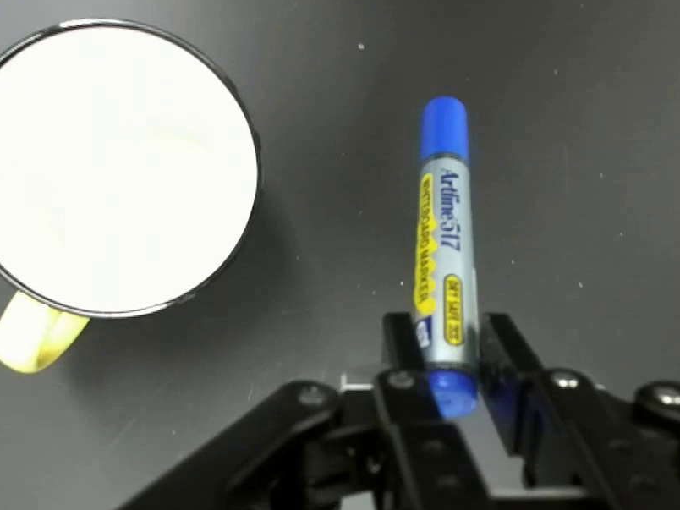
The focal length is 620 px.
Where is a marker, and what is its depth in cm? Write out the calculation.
Position in the image: (446, 299)
Edges: (415, 258), (472, 255)
Size in the image = sqrt((472 - 415)**2 + (258 - 255)**2) = 57 px
True size ~ 1.8 cm
Depth = focal length * true size / size in the image = 620 * 1.8 / 57 = 19.6 cm
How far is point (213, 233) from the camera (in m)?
0.20
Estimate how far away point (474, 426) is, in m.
0.31
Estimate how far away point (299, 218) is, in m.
0.29
